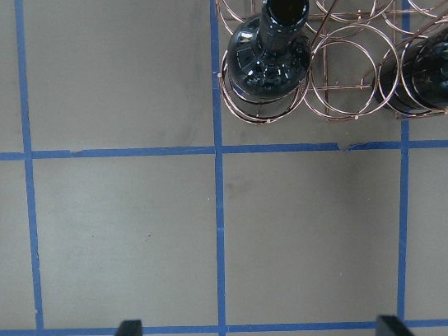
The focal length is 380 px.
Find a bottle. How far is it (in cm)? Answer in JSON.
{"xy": [269, 51], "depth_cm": 28.5}
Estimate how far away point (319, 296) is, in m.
0.505
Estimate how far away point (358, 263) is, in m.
0.500
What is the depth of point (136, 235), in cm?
49.8
